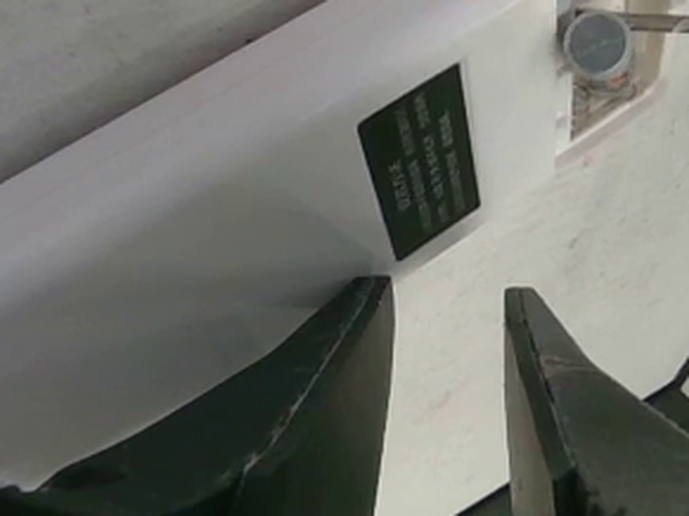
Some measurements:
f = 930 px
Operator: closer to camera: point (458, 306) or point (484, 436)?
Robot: point (458, 306)
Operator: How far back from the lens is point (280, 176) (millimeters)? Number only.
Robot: 119
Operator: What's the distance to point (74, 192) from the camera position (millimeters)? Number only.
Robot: 110
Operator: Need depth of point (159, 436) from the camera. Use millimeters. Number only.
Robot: 89
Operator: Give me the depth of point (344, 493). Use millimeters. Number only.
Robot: 109
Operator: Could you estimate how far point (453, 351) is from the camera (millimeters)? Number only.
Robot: 219
